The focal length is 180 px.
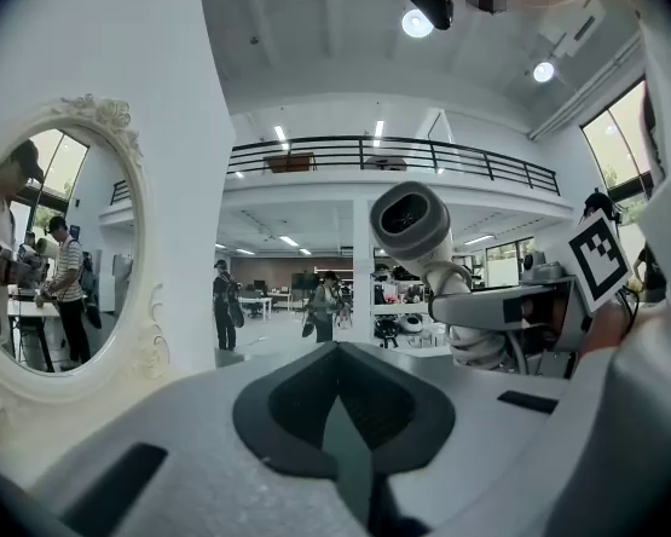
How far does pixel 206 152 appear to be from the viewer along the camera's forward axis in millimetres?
635

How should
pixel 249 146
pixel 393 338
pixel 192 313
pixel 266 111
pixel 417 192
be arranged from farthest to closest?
pixel 266 111
pixel 249 146
pixel 393 338
pixel 192 313
pixel 417 192

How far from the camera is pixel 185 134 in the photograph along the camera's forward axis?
1.564ft

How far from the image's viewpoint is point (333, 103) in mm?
3706

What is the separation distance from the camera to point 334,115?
4.063 metres

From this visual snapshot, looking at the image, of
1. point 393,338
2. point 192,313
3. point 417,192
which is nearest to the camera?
point 417,192

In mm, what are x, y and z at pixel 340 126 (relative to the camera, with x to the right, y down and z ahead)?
(148, -4119, 4396)

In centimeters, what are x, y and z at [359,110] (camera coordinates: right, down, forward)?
(66.5, -422.6, 386.0)

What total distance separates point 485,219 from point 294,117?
5.877 m

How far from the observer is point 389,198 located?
152mm

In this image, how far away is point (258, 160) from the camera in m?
2.922

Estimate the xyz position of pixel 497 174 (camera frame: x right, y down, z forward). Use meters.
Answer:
(3.379, -1.871, 2.745)

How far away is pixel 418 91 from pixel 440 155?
1567 millimetres

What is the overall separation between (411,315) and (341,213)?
2.214 meters

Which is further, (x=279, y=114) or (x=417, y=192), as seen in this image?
(x=279, y=114)

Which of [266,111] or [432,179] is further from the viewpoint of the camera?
[266,111]

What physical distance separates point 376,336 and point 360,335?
0.292 m

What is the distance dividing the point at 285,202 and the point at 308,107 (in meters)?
3.453

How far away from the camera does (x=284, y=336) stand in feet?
13.745

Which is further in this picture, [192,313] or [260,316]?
[260,316]

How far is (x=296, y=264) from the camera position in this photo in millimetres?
6103

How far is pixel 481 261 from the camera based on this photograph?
5.248 m

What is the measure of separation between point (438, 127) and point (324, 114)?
3042mm
